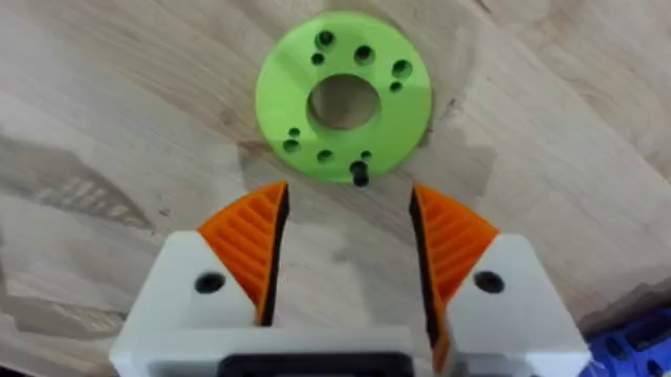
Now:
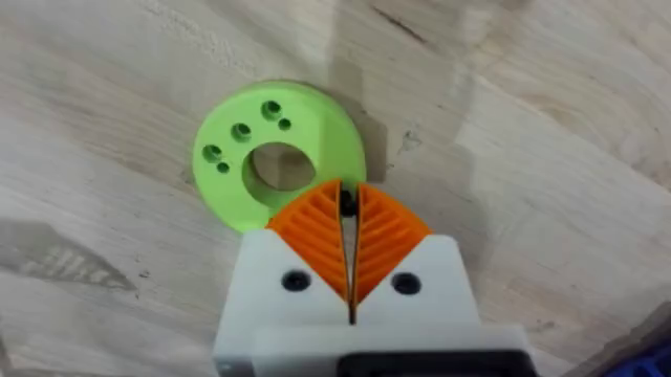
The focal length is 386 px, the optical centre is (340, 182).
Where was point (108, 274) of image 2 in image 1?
[127, 209]
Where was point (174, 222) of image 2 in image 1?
[205, 163]
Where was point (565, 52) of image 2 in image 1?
[615, 42]
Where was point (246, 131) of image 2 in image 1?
moved
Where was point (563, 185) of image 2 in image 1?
[582, 169]
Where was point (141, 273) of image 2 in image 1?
[161, 211]
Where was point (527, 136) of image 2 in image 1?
[561, 118]
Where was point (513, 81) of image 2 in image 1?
[561, 62]
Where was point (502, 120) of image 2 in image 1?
[542, 100]
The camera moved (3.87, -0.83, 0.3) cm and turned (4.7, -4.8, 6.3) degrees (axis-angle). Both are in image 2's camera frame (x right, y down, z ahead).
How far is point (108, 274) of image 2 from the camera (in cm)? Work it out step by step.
In image 1: (127, 209)
Lens distortion: small
Corrected for the turn = (127, 209) rotated by (-4.7, 4.8, -6.3) degrees = (171, 260)
Parallax in x = 171 - 108 = 63 px
Pixels from centre = 171 - 340 = -169 px
Depth = (focal length * move right - pixels from centre * move ahead) / parallax = (386 * 3.87 - (-169) * 0.3) / 63 = (1493.82 - (-50.7)) / 63 = 1544.52 / 63 = 24.5 cm
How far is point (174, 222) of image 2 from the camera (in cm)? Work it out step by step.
In image 1: (205, 163)
Lens distortion: small
Corrected for the turn = (205, 163) rotated by (-4.7, 4.8, -6.3) degrees = (241, 208)
Parallax in x = 241 - 174 = 67 px
Pixels from centre = 241 - 340 = -99 px
Depth = (focal length * move right - pixels from centre * move ahead) / parallax = (386 * 3.87 - (-99) * 0.3) / 67 = (1493.82 - (-29.7)) / 67 = 1523.52 / 67 = 22.7 cm
